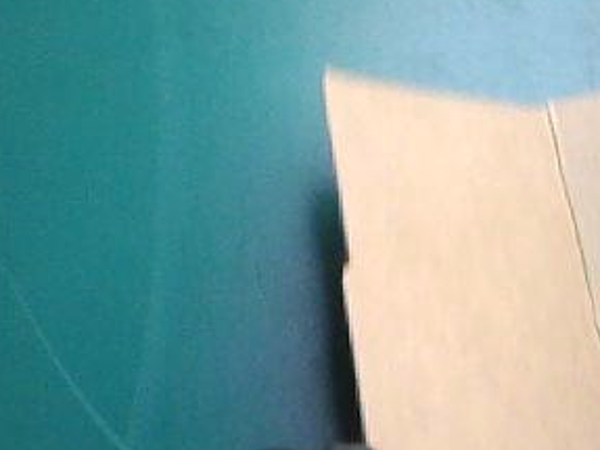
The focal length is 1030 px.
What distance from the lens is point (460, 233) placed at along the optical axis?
1.147 ft

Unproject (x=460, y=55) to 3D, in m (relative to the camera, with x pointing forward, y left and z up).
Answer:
(0.377, -0.058, 0.061)

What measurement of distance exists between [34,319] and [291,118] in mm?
114

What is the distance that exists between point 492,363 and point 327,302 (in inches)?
2.32

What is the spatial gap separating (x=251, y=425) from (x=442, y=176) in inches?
4.18

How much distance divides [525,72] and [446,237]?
72 mm

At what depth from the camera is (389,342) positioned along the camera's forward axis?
337 millimetres

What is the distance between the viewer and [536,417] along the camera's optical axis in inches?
13.13

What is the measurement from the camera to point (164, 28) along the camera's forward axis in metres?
0.382

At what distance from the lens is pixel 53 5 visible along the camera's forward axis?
1.263 ft

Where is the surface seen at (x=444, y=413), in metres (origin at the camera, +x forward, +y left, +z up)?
(0.332, -0.047, -0.061)

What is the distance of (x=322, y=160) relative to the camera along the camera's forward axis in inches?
14.47

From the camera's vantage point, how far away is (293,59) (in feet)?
1.239

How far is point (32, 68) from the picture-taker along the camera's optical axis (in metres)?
0.378

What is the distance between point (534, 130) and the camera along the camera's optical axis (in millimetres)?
366

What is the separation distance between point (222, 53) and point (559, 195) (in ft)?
0.429

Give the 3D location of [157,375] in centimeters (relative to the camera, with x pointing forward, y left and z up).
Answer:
(34.6, 4.8, -5.1)

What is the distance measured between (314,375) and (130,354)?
0.205 ft
